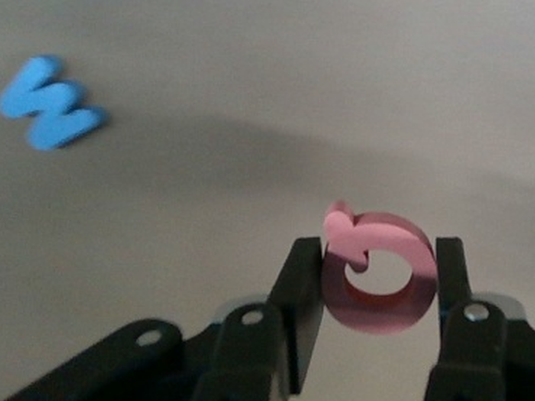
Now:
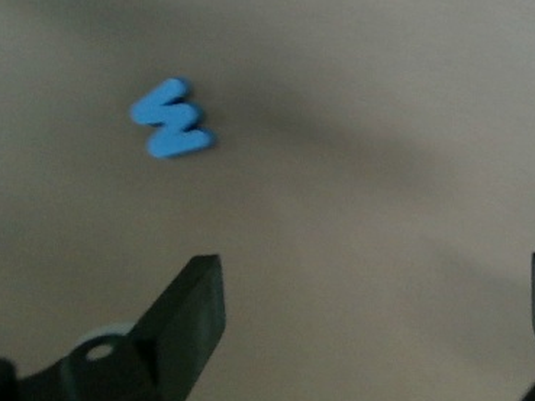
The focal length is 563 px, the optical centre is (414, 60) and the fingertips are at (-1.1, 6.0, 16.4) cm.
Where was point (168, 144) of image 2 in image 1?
[52, 132]
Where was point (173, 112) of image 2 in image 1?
[47, 95]
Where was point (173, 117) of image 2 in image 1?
[49, 101]
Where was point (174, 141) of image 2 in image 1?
[58, 127]
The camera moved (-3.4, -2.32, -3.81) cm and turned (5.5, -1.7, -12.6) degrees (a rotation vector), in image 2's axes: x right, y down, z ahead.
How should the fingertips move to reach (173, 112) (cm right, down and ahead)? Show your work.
Same point in image 1: (47, 95)
Lens distortion: small
Corrected for the turn = (47, 95) rotated by (-5.5, 1.7, 12.6) degrees = (64, 70)
Disparity in x = 64 - 173 = -109 px
Pixels from centre = 64 - 414 = -350 px
Depth = (focal length · move right - pixels from centre · move ahead) / disparity = (563 · (-3.4) - (-350) · (-3.81)) / (-109) = (-1914.2 - 1333.5) / (-109) = -3247.7 / (-109) = 29.8 cm
Right of the camera = (x - centre x) · depth / focal length = (173 - 414) · 29.8 / 563 = -12.8 cm
Down from the camera = (y - centre y) · depth / focal length = (112 - 60) · 29.8 / 563 = 2.8 cm
From the fingertips = (right, down, depth) - fingertips = (-12.8, 2.8, 29.8) - (-1.1, 6.0, 16.4) = (-11.7, -3.2, 13.4) cm
Is that point where the fingertips would close? no
